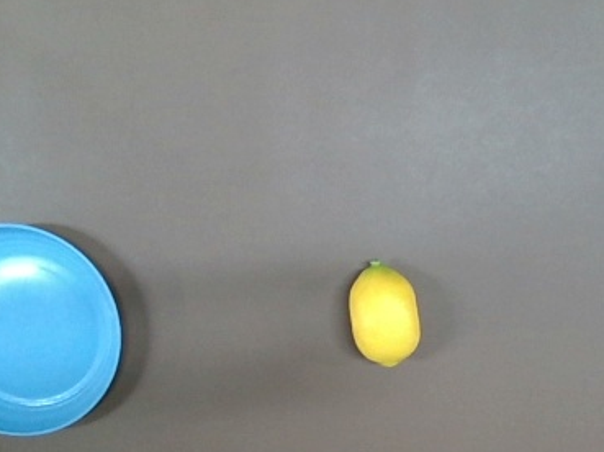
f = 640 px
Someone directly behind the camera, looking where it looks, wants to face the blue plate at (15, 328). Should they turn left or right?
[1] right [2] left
2
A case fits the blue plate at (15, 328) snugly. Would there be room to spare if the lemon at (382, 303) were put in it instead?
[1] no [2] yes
2
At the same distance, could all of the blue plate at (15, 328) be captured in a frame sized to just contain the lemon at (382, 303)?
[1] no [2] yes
1
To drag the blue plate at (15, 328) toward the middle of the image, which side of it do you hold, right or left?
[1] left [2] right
2
